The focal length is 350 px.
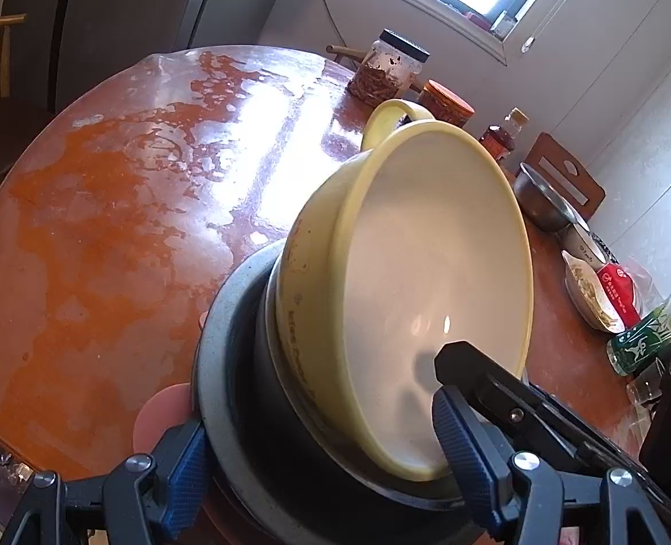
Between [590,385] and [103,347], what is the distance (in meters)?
0.514

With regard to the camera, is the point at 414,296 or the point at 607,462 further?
the point at 414,296

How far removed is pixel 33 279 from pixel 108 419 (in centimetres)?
9.5

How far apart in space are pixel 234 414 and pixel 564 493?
0.092m

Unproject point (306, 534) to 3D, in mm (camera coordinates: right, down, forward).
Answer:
(-9, 75, 80)

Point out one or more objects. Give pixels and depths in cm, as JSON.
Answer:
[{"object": "round orange table", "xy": [109, 242], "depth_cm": 18.6}, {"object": "dark grey bowl", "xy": [248, 414], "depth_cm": 9.7}, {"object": "yellow bowl", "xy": [414, 287], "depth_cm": 14.0}]

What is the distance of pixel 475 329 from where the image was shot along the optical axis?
0.146 m

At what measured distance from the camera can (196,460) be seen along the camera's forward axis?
0.080 meters

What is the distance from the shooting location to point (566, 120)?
1.217 meters

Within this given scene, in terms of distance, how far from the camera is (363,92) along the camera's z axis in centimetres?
56.6

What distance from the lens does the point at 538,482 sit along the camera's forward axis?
0.060m

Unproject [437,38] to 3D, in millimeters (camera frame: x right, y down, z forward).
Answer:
(400, -941, 1130)

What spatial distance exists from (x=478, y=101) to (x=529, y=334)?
1.458 metres

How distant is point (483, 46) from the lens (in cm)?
111.0

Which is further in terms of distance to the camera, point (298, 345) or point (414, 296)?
point (414, 296)

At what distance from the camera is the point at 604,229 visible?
112.7 cm

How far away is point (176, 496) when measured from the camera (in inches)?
2.47

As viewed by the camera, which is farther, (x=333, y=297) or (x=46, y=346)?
(x=46, y=346)
